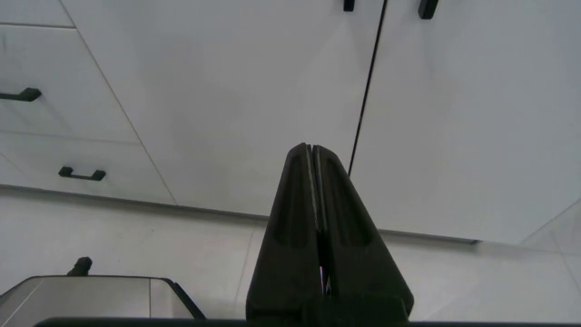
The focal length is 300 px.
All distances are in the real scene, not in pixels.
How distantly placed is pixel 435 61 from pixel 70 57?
49.2cm

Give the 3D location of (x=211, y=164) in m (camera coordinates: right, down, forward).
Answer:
(-0.151, 0.002, 0.576)

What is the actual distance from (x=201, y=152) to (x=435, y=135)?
0.398 metres

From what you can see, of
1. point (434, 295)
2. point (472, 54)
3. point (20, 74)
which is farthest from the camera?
point (434, 295)

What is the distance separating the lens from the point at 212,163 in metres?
0.572

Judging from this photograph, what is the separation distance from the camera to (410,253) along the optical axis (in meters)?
0.747

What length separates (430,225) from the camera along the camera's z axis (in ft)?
2.156

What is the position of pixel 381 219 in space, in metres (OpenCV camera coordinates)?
(0.209, 0.125, 0.660)

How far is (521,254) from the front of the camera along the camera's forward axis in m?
0.743

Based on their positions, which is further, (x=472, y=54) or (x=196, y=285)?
(x=196, y=285)

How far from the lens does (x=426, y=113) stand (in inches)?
16.37

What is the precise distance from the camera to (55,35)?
15.41 inches

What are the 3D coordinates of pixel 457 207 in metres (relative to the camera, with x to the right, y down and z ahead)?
(0.341, 0.088, 0.589)

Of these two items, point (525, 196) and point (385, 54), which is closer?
point (385, 54)

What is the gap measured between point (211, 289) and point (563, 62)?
2.443ft

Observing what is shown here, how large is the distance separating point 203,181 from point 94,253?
0.397m

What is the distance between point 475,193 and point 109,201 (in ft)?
3.018

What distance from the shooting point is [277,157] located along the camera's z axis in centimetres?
53.4

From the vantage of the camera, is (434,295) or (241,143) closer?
(241,143)

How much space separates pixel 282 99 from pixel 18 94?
1.414ft

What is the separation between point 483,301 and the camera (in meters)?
0.677

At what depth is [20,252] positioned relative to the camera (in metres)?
0.763

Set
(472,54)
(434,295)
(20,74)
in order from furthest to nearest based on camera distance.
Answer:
(434,295) > (20,74) > (472,54)
